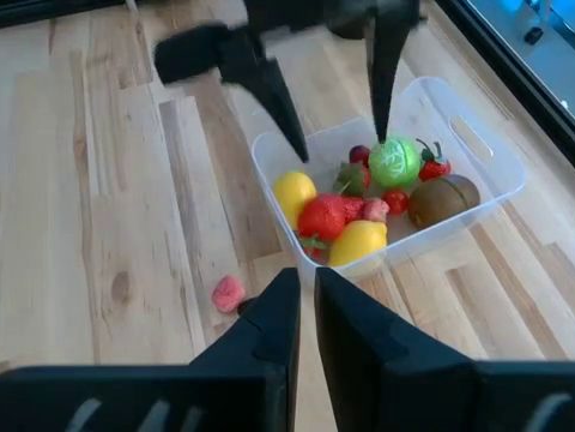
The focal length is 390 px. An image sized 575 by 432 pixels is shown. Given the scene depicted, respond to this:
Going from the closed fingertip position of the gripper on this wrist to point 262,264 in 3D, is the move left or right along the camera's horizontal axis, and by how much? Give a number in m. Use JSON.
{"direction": "left", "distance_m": 0.030}

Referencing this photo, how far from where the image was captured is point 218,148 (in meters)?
0.433

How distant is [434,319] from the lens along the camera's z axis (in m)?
0.337

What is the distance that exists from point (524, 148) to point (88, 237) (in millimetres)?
468

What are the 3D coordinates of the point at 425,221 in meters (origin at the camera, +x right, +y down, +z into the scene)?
(0.127, 0.005, 0.362)

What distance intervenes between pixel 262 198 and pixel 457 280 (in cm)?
19.9

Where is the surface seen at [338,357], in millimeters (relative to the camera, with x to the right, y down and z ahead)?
(10, 29, 80)

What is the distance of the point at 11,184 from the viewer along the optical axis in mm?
410

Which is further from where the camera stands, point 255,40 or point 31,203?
point 31,203

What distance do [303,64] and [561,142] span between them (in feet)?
1.004

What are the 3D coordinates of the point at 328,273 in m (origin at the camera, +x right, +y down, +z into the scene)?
(0.011, 0.015, 0.101)

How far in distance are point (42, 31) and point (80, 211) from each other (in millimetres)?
331

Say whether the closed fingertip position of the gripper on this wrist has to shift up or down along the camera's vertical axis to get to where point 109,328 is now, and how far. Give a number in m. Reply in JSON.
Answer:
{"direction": "down", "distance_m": 0.079}

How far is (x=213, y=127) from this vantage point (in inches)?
17.65

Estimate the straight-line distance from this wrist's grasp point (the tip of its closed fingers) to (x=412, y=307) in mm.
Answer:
262

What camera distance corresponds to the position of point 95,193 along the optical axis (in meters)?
0.404

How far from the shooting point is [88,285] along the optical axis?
0.353m

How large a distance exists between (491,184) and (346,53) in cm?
24.6

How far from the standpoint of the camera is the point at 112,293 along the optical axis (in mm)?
349

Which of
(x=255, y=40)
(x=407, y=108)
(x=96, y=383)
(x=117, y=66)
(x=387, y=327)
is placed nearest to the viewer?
(x=96, y=383)

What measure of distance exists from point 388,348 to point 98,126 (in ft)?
1.553

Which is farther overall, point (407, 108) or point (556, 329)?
point (407, 108)

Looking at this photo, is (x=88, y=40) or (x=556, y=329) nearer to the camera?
(x=556, y=329)

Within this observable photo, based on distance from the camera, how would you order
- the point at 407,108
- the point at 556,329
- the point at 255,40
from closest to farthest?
the point at 255,40, the point at 556,329, the point at 407,108

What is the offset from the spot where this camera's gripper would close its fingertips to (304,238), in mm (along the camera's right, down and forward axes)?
(9, 2, 255)

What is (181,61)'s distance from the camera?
0.258m

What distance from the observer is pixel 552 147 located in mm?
430
